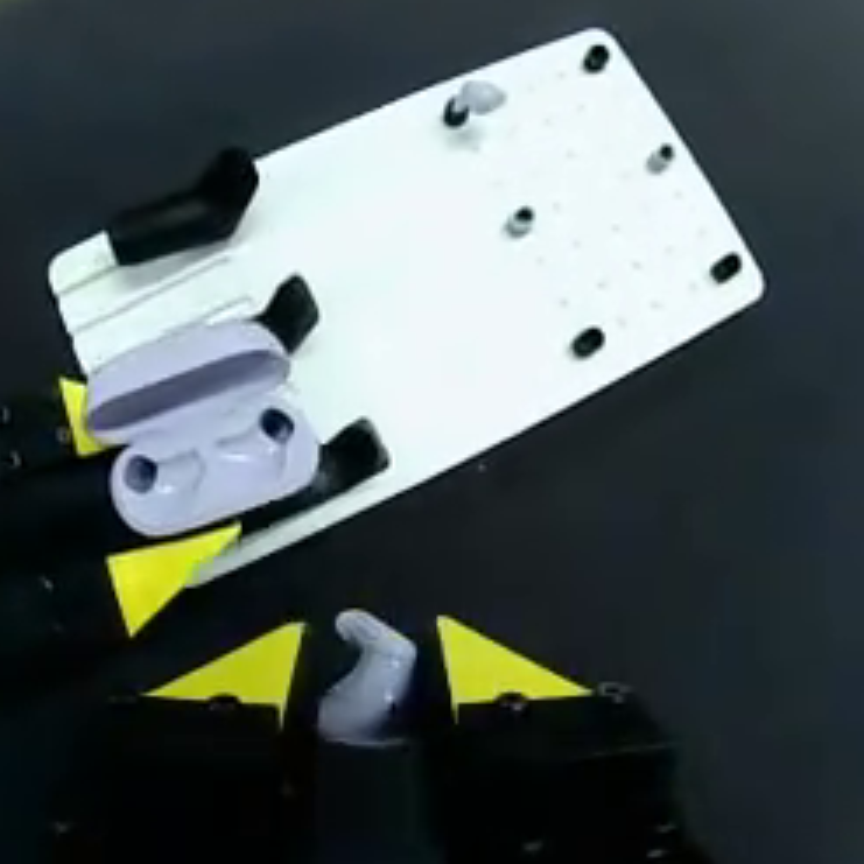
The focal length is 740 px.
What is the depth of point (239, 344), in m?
0.156
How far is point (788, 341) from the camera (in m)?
0.324
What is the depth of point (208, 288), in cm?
30.8
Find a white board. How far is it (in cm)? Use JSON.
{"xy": [456, 316], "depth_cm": 31.0}
